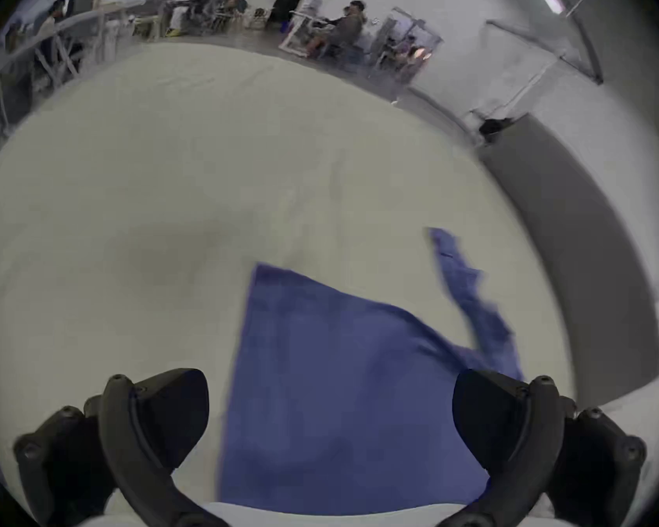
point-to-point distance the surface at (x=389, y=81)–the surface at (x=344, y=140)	6.200 metres
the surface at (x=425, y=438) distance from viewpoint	0.196 metres
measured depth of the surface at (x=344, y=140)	0.434 metres
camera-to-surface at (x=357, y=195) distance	0.351 metres
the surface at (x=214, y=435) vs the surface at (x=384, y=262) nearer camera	the surface at (x=214, y=435)
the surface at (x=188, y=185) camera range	0.232 metres
